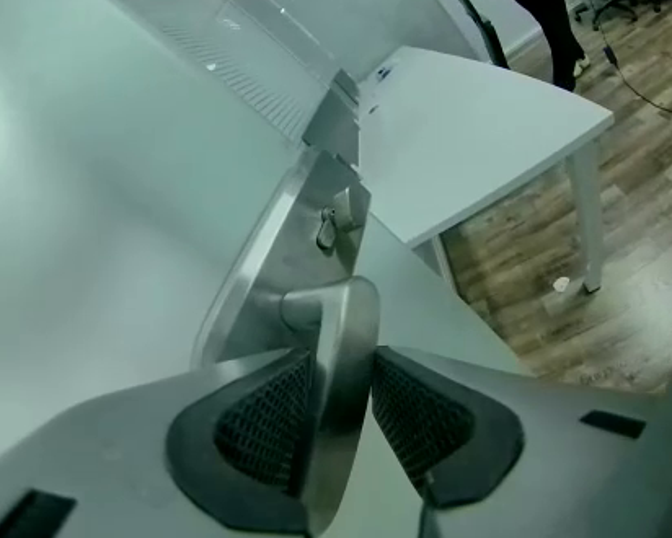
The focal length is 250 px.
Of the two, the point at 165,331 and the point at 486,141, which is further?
the point at 486,141

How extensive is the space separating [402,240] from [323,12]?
253.1cm

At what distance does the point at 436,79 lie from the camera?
0.796 meters

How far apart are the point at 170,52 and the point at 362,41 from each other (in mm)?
2209

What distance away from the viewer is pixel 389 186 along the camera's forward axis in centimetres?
64.7

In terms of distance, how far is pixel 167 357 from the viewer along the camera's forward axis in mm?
260

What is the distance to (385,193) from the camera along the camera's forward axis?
0.639 meters

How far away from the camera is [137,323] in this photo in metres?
0.248

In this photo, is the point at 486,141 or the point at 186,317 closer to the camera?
the point at 186,317

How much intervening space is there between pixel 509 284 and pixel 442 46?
2349mm

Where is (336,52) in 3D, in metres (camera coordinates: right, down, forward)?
(0.008, -2.094, 1.849)

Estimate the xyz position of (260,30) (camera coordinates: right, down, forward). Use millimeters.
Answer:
(-411, -1245, 905)

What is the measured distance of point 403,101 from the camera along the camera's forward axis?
90.4cm

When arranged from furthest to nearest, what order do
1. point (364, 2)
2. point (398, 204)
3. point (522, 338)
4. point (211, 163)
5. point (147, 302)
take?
1. point (364, 2)
2. point (522, 338)
3. point (398, 204)
4. point (211, 163)
5. point (147, 302)

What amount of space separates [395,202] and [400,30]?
2.324 m

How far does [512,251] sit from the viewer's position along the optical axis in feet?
3.294

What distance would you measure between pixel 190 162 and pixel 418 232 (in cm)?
45.8

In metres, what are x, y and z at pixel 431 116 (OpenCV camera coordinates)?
(0.314, -0.486, 0.672)

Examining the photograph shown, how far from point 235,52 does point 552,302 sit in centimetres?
151.9

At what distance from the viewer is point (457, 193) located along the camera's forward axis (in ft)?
1.475

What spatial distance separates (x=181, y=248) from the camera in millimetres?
323

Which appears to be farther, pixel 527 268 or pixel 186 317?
pixel 527 268

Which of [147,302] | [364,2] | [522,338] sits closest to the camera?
[147,302]
